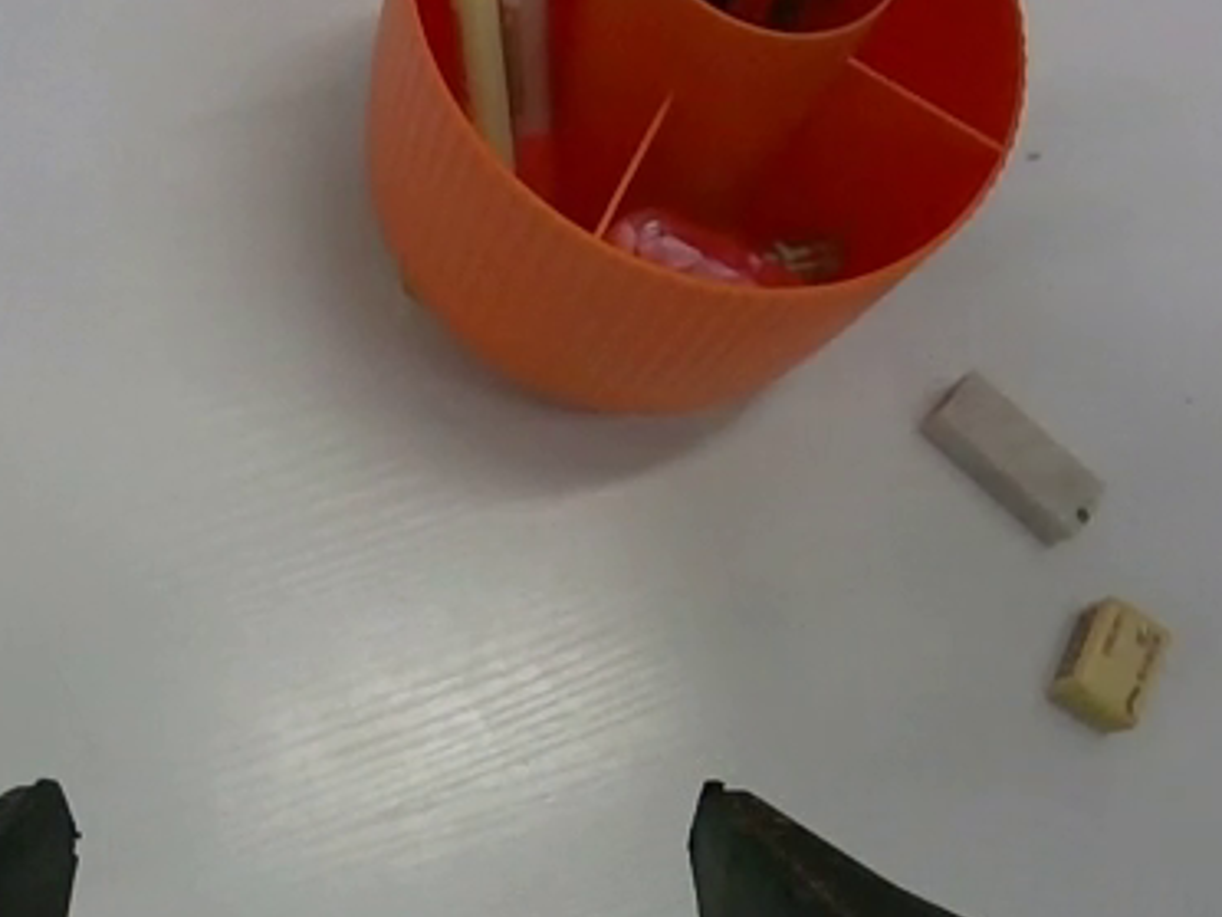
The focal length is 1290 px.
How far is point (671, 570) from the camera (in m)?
0.356
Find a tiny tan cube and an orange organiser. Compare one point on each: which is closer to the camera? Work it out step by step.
Tiny tan cube: at (1115, 655), depth ≈ 36.5 cm
Orange organiser: at (859, 129), depth ≈ 30.3 cm
Compare the depths: 30.3 < 36.5
Answer: orange organiser
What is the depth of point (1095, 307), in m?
0.402
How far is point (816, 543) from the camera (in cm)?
36.7
